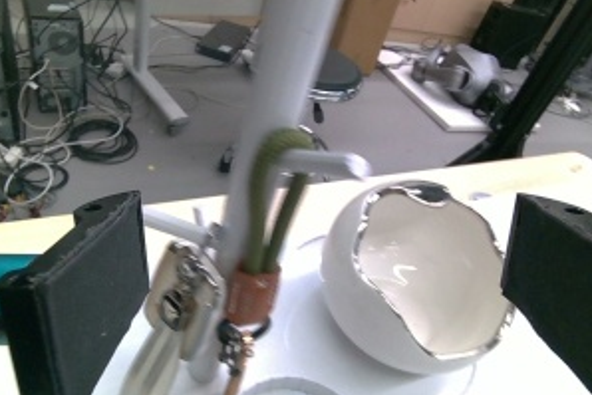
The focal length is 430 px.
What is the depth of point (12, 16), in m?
1.673
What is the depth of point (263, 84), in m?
0.144
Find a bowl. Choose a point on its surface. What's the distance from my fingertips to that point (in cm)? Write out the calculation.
Where the fingertips would meet: at (319, 221), depth: about 11.4 cm
Bowl: at (416, 272), depth: about 34.6 cm
Ahead = object depth - fingertip depth = 34.6 - 11.4 = 23.2 cm
Right of the fingertips: about 9.8 cm
Down from the fingertips: about 5.7 cm
Total distance = sqrt(ahead^2 + right^2 + down^2) = sqrt(23.2^2 + 9.8^2 + 5.7^2) = 25.8 cm
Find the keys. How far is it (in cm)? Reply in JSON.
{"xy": [173, 320], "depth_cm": 20.5}
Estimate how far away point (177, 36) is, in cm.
226.6
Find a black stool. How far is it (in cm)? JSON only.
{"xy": [338, 74], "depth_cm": 122.2}
